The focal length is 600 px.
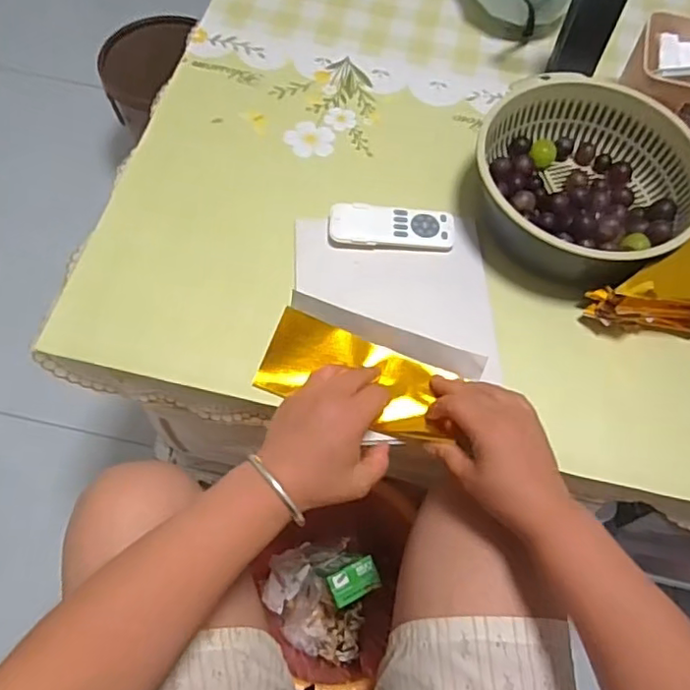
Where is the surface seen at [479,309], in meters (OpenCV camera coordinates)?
(0.129, -0.033, 0.577)

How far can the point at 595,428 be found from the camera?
1.923 feet

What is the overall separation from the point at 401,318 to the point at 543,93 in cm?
28.9

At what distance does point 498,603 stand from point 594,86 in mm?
521

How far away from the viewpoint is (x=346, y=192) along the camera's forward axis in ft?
2.204

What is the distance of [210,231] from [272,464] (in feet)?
0.990

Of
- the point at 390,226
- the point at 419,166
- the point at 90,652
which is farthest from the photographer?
the point at 419,166

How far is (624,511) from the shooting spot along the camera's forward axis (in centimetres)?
76.9

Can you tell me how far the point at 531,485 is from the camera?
1.438 ft

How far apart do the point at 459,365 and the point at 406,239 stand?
0.148 meters

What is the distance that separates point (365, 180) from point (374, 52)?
0.201 metres

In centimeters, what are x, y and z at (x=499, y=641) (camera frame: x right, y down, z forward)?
(12.4, 23.8, 45.8)

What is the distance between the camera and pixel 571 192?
64.5 centimetres

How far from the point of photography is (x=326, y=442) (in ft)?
1.456

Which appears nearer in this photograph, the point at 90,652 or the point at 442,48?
the point at 90,652

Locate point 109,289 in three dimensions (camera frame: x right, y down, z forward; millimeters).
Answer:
(-231, -52, 596)

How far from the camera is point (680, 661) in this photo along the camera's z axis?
350 millimetres

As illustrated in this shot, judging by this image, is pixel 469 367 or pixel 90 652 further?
pixel 469 367

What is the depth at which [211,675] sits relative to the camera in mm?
459

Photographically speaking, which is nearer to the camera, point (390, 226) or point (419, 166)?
point (390, 226)

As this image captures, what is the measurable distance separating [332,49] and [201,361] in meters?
0.443

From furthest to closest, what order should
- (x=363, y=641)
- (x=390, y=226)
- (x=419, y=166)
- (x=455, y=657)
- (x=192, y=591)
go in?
1. (x=363, y=641)
2. (x=419, y=166)
3. (x=390, y=226)
4. (x=455, y=657)
5. (x=192, y=591)

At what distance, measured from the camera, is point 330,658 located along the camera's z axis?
743mm
